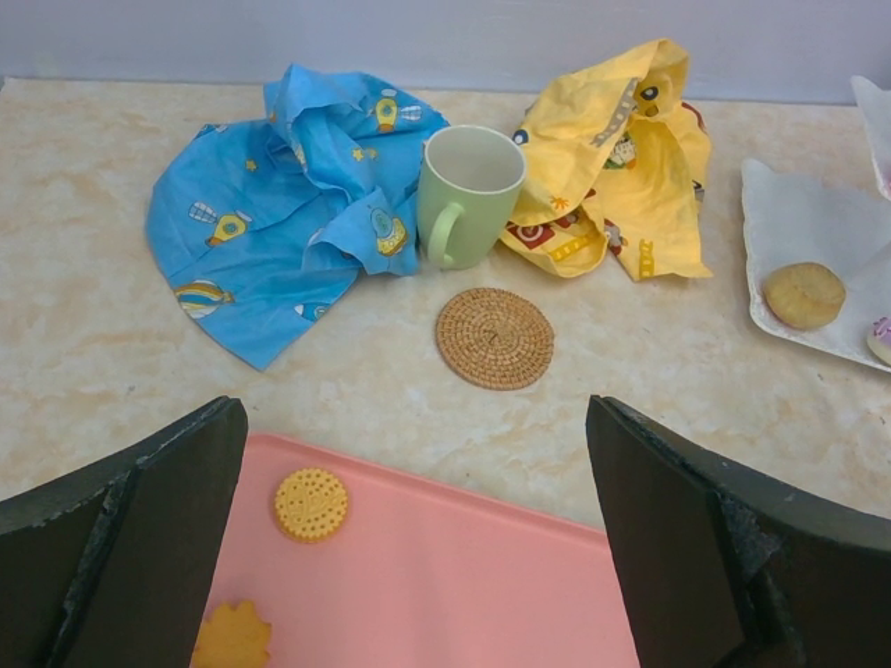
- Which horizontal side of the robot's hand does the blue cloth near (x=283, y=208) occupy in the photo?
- Left
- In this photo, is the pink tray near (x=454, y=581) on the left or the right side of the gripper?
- Right
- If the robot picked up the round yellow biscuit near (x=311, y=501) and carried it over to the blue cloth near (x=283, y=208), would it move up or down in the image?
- Up
